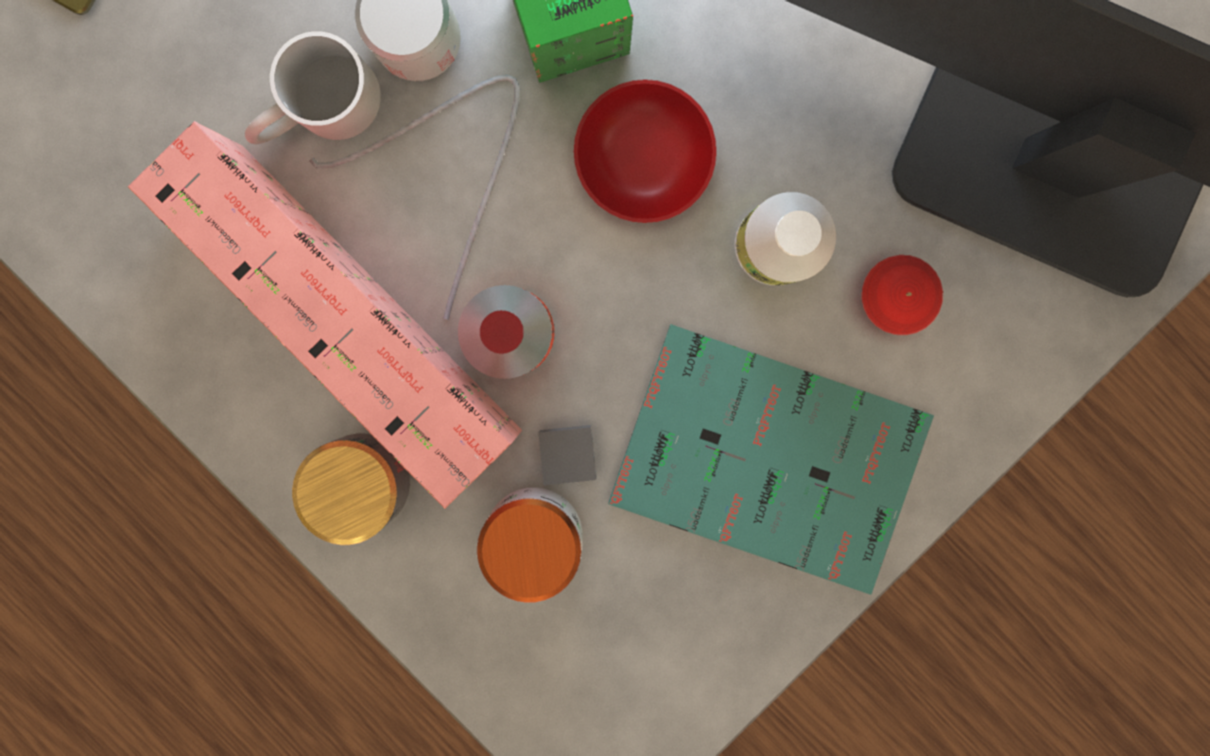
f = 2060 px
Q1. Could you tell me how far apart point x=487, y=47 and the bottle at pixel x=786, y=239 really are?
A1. About 32cm

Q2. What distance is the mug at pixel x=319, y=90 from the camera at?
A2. About 155cm

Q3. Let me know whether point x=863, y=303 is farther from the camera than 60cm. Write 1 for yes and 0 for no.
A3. 1

